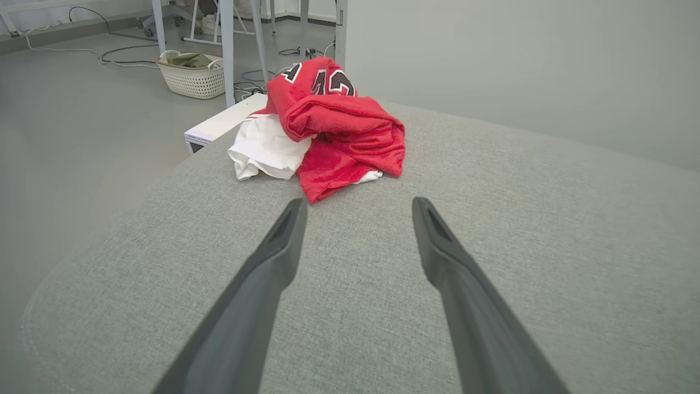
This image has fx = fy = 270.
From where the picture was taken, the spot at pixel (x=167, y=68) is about 119.5cm away.
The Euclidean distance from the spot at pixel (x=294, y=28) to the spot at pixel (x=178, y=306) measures 289.1cm.
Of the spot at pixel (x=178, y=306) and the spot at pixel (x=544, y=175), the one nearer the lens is the spot at pixel (x=178, y=306).
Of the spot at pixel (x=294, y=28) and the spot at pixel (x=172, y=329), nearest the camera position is the spot at pixel (x=172, y=329).
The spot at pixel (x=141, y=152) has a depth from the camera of 94.9cm.
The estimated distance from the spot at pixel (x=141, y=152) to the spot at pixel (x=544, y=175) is 117.4cm.
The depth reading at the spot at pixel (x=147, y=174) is 85.9cm.
